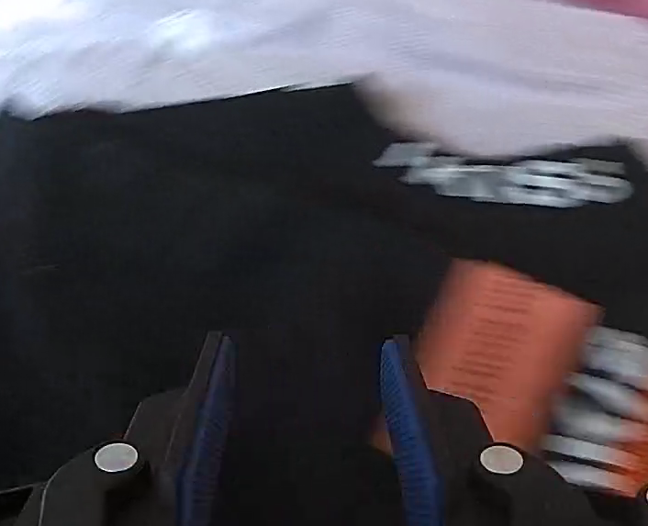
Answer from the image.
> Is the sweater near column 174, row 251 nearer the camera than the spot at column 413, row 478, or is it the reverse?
That would be the spot at column 413, row 478.
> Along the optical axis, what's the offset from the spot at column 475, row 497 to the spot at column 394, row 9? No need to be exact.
Around 23 cm deeper.
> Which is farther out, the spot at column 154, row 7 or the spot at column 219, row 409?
The spot at column 154, row 7 is the farther one.
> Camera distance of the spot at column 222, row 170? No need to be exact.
22 cm or so.
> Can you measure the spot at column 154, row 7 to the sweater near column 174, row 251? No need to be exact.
I get 21 cm.
